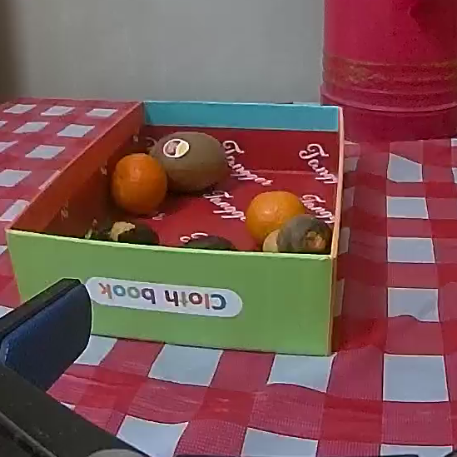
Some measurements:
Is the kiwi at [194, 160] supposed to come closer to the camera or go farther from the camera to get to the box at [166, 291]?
closer

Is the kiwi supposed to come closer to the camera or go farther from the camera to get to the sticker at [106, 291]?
closer

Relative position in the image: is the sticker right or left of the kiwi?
left

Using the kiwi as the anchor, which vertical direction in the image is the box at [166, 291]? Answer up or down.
down

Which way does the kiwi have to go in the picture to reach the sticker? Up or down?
down

